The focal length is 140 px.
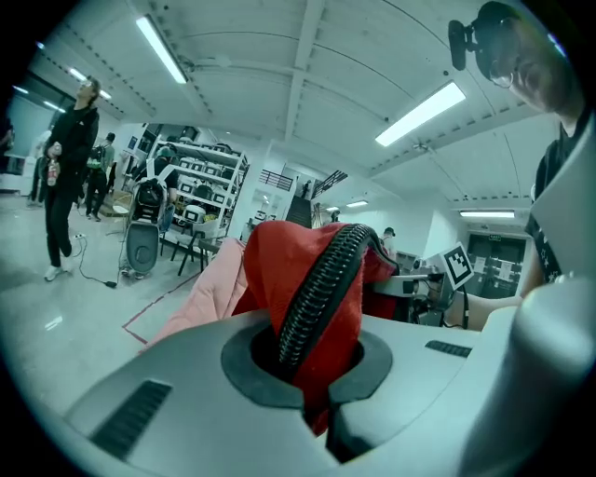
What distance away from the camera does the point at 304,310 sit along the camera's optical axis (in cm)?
6.4

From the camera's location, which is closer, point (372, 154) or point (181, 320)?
point (181, 320)

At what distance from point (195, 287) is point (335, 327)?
26.56 inches

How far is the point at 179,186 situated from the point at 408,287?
3.188m

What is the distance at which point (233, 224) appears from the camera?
8.503 feet

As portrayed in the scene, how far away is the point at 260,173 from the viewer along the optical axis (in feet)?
8.623

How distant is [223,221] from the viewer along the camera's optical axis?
242.0 centimetres

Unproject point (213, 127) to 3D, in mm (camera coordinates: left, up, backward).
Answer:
(1898, 2406, -2369)

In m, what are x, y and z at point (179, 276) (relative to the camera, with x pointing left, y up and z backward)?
(1.544, -0.519, -1.450)

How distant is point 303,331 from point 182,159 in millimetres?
3326

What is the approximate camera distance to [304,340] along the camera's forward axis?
0.063 metres

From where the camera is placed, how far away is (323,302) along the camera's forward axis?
0.210ft

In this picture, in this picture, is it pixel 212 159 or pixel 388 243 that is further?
pixel 388 243

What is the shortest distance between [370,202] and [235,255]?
16.327 feet

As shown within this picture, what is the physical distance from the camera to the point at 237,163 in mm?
2228

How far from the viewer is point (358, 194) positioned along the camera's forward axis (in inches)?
179.85

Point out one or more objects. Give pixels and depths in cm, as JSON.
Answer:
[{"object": "black zipper", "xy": [317, 290], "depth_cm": 6.7}]

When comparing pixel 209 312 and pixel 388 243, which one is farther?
pixel 388 243
